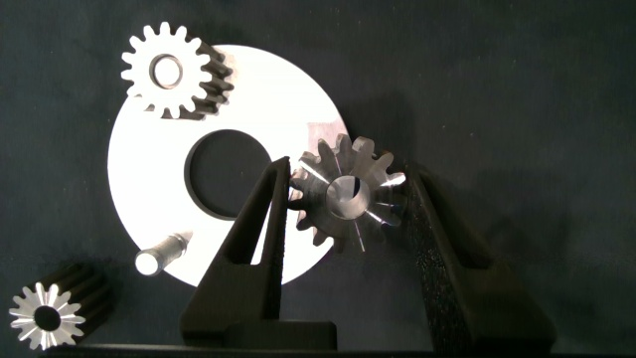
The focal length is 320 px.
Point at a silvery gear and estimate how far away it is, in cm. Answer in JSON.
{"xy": [346, 195], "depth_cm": 11.4}
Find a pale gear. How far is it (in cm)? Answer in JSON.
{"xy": [166, 73], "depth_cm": 14.3}
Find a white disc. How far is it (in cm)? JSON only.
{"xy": [149, 149], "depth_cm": 17.3}
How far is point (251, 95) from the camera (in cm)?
16.8
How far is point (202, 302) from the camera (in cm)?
6.9
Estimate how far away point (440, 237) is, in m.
0.087
